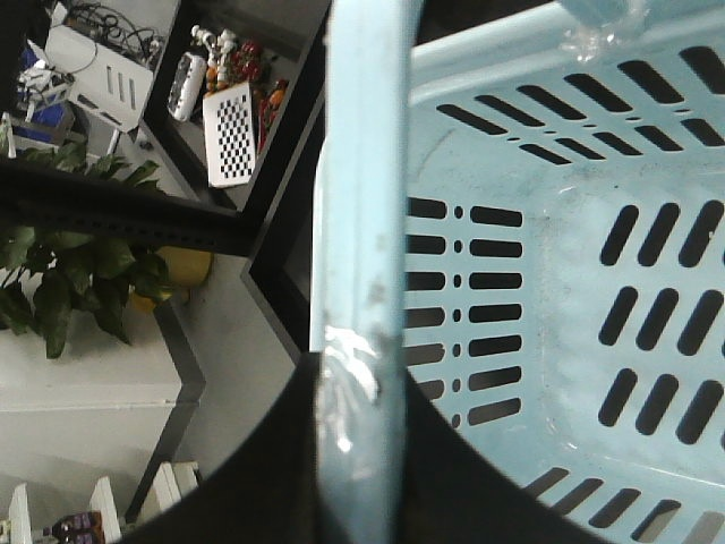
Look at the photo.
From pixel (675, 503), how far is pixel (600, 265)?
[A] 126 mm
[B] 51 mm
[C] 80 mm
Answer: [A] 126 mm
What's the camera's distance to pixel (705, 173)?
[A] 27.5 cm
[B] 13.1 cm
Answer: [A] 27.5 cm
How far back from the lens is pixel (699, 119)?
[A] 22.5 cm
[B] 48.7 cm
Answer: [A] 22.5 cm
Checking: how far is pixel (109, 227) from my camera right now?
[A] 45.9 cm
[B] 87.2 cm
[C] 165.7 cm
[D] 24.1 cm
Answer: [B] 87.2 cm
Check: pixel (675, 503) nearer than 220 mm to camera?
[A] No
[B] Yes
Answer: [A] No
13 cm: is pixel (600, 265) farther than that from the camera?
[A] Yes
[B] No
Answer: [A] Yes
